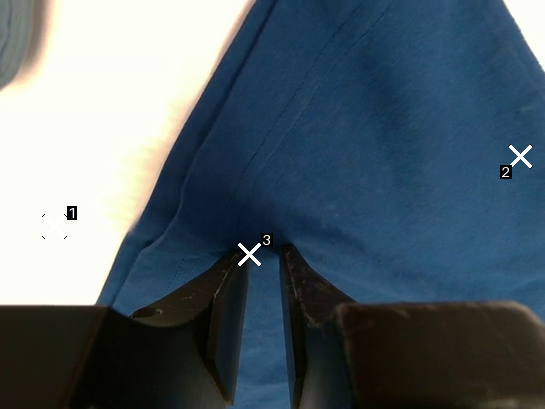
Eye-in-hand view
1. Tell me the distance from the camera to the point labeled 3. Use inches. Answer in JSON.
{"result_in": 5.7}
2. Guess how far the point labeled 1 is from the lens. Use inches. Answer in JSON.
{"result_in": 5.1}
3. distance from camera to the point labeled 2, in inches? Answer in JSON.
{"result_in": 5.2}
